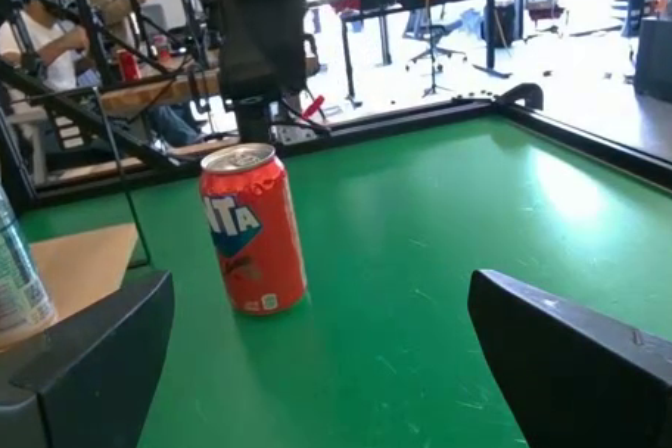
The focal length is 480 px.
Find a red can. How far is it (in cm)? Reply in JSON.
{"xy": [242, 184], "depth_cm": 32.8}
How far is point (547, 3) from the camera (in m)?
3.725
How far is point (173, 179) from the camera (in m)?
0.716
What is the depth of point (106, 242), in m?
0.460
